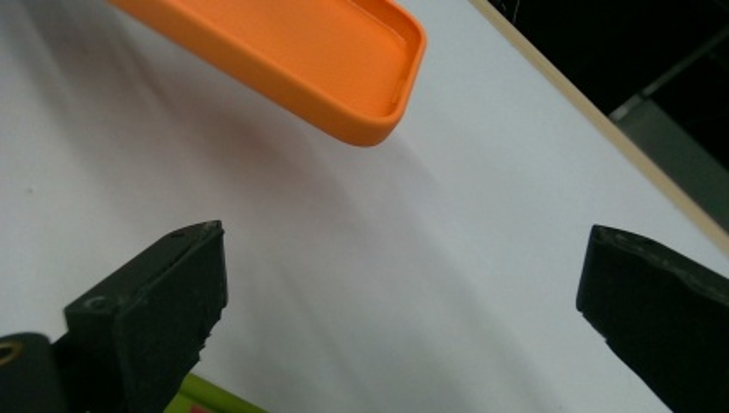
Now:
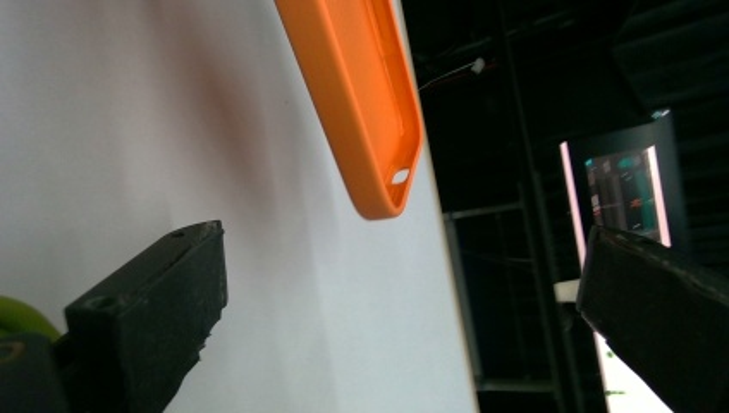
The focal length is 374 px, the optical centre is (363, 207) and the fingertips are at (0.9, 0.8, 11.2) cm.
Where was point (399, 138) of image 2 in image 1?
[403, 49]
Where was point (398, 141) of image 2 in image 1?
[402, 54]
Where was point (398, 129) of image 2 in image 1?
[397, 43]
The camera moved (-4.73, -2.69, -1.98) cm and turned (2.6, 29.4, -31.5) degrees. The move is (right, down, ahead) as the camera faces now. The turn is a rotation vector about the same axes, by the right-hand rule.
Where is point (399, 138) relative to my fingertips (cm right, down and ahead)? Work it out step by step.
Same point in image 1: (403, 49)
Lens distortion: small
With the camera's turn undone = (403, 49) rotated by (-2.6, -29.4, 31.5) degrees = (290, 57)
Parallax in x = 290 − 399 = -109 px
Pixels from centre = 290 − 363 = -73 px
Depth = (focal length × move right − pixels from centre × move ahead) / parallax = (374 × (-4.73) − (-73) × (-1.98)) / (-109) = (-1769.02 − 144.54) / (-109) = -1913.56 / (-109) = 17.6 cm
Right of the camera = (x − centre x) × depth / focal length = (399 − 363) × 17.6 / 374 = 1.7 cm
Down from the camera = (y − centre y) × depth / focal length = (138 − 207) × 17.6 / 374 = -3.2 cm
Offset = (right, down, depth) − fingertips = (1.7, -3.2, 17.6) − (0.9, 0.8, 11.2) = (0.8, -4.0, 6.4) cm
If I closed now, would that point be between the fingertips? no
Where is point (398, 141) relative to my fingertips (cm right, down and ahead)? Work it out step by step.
Same point in image 1: (402, 54)
Lens distortion: small
With the camera's turn undone = (402, 54) rotated by (-2.6, -29.4, 31.5) degrees = (287, 60)
Parallax in x = 287 − 398 = -111 px
Pixels from centre = 287 − 363 = -76 px
Depth = (focal length × move right − pixels from centre × move ahead) / parallax = (374 × (-4.73) − (-76) × (-1.98)) / (-111) = (-1769.02 − 150.48) / (-111) = -1919.5 / (-111) = 17.3 cm
Right of the camera = (x − centre x) × depth / focal length = (398 − 363) × 17.3 / 374 = 1.6 cm
Down from the camera = (y − centre y) × depth / focal length = (141 − 207) × 17.3 / 374 = -3.1 cm
Offset = (right, down, depth) − fingertips = (1.6, -3.1, 17.3) − (0.9, 0.8, 11.2) = (0.7, -3.9, 6.1) cm
If I closed now, would that point be between the fingertips? no
